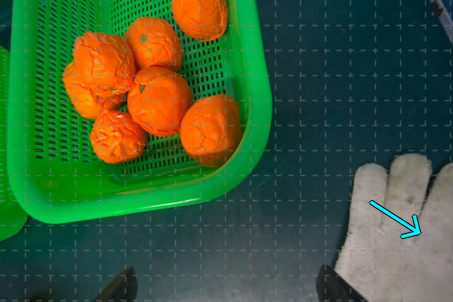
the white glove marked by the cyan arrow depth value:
0.18 m
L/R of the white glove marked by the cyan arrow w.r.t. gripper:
Right
